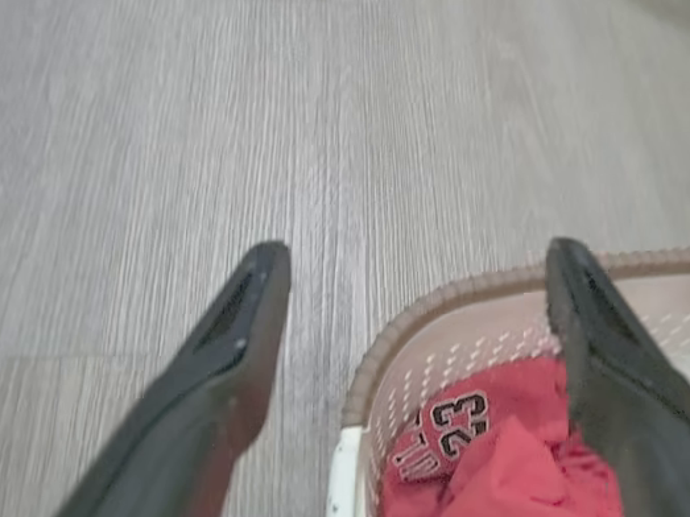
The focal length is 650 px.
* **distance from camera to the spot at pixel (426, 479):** 35.5 cm
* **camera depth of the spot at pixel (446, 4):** 55.1 cm
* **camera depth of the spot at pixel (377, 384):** 27.2 cm
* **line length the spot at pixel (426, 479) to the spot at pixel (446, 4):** 40.0 cm
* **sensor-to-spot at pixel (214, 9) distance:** 54.9 cm
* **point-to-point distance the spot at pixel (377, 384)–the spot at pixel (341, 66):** 32.7 cm
